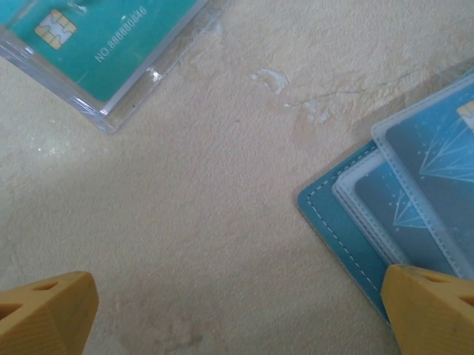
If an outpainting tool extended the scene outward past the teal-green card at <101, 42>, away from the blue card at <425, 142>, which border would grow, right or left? left
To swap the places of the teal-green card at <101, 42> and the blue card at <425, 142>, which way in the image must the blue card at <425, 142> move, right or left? left
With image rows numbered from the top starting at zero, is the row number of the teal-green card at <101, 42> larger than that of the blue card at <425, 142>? no
